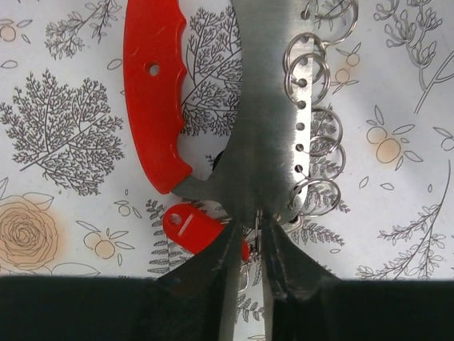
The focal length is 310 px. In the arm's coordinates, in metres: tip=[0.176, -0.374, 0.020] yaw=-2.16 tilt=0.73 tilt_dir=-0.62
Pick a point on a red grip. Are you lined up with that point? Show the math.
Red grip: pixel (189, 226)
Spot straight below the gripper: (249, 219)
Error right in the image ≈ -0.032 m
Error up in the image ≈ -0.003 m
Image right, in the arm's axes = (cos(yaw), sin(yaw)) = (cos(-2.16), sin(-2.16)) = (-0.556, -0.831)
Image up, in the arm's axes = (-sin(yaw), cos(yaw)) = (0.831, -0.556)
Move = error right · image right + error up · image up = -0.032 · (-0.556, -0.831) + (-0.003) · (0.831, -0.556) = (0.015, 0.028) m
New position = tip + move = (0.176, -0.374) + (0.015, 0.028) = (0.191, -0.346) m
Distance to move = √(0.015² + 0.028²) = 0.032 m
Lined up (within 0.02 m)? 0.032 ≥ 0.02, so no
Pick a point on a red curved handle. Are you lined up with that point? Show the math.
Red curved handle: pixel (155, 20)
Spot straight below the gripper: (249, 219)
Error right in the image ≈ -0.043 m
Error up in the image ≈ 0.095 m
Image right, in the arm's axes = (cos(yaw), sin(yaw)) = (cos(-2.16), sin(-2.16)) = (-0.556, -0.831)
Image up, in the arm's axes = (-sin(yaw), cos(yaw)) = (0.831, -0.556)
Move = error right · image right + error up · image up = -0.043 · (-0.556, -0.831) + 0.095 · (0.831, -0.556) = (0.103, -0.017) m
New position = tip + move = (0.176, -0.374) + (0.103, -0.017) = (0.279, -0.391) m
Distance to move = √(0.103² + (-0.017)²) = 0.104 m
Lined up (within 0.02 m)? 0.104 ≥ 0.02, so no
